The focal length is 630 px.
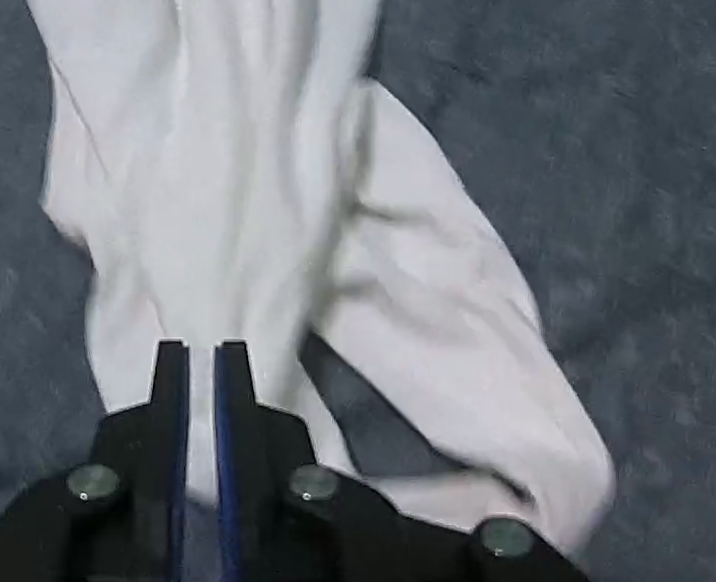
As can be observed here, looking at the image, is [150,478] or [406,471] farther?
[406,471]

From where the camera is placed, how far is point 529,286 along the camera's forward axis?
26.0 cm

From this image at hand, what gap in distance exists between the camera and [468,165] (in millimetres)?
291

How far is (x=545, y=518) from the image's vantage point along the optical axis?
197 millimetres

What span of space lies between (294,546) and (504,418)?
0.148m

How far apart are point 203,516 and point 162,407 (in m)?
0.139

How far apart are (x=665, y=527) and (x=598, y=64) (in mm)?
248

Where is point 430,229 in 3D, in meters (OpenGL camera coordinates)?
(0.029, 0.024, -0.244)

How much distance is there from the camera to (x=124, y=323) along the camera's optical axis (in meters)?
0.234

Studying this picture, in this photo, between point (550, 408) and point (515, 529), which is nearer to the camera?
point (515, 529)

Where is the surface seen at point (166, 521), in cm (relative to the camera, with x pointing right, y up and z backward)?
(-2.3, -3.1, -7.5)

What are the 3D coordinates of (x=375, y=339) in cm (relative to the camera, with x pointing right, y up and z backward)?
(0.7, -1.8, -23.4)

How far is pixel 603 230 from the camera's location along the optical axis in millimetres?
274

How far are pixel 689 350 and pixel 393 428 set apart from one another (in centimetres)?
13.5

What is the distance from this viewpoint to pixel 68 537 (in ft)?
0.215

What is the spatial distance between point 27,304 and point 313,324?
0.132 metres

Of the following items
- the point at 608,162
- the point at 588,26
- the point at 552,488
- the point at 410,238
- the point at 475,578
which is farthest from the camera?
the point at 588,26

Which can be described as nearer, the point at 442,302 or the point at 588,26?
the point at 442,302

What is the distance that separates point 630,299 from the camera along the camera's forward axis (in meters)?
0.257

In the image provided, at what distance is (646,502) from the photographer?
0.218m

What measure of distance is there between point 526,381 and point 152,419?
0.152 metres

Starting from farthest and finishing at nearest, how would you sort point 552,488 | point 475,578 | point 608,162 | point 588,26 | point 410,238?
point 588,26 → point 608,162 → point 410,238 → point 552,488 → point 475,578

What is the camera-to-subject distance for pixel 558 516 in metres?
0.195
